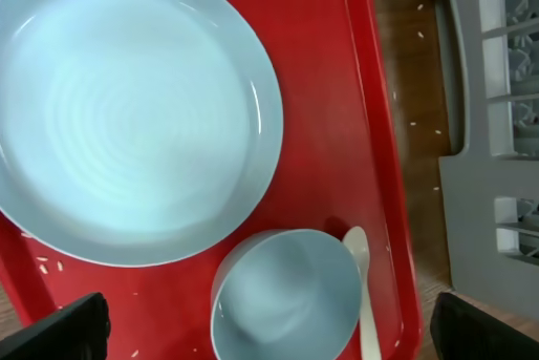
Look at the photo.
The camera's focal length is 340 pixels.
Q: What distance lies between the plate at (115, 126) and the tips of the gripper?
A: 17.6 cm.
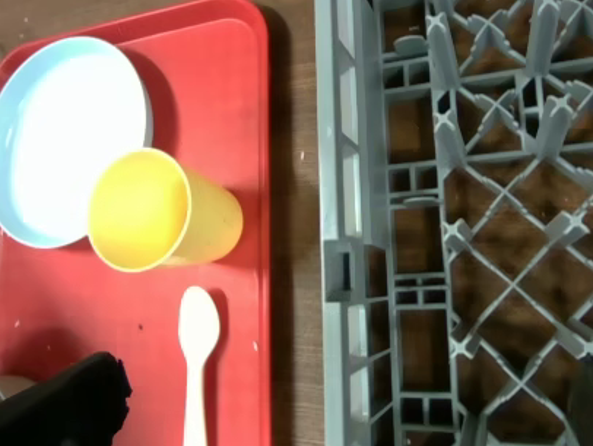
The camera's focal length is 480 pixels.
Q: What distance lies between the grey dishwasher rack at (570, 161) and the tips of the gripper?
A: 24.3 cm.
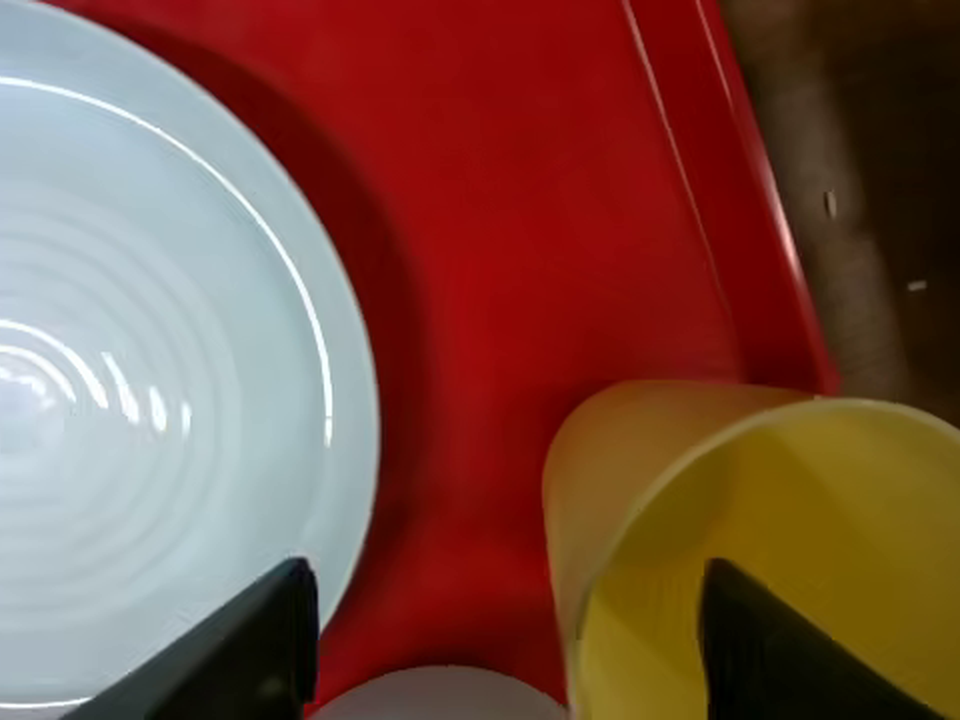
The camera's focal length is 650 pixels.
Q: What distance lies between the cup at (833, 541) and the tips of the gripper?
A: 7.9 cm.
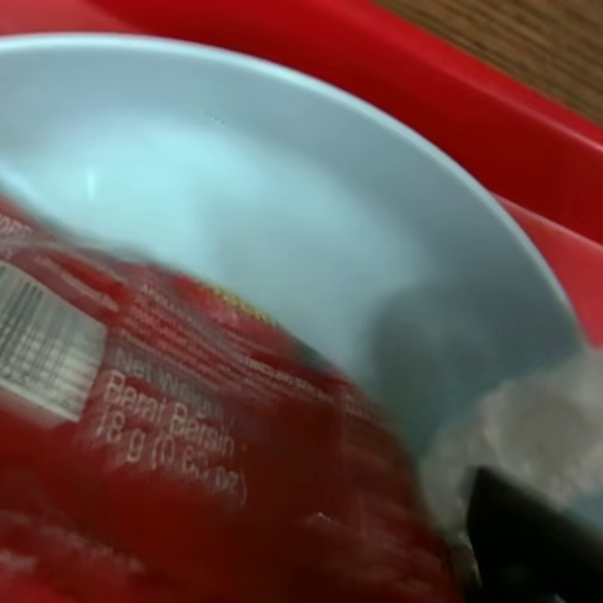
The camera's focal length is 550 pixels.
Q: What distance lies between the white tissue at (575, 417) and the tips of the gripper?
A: 6.0 cm.
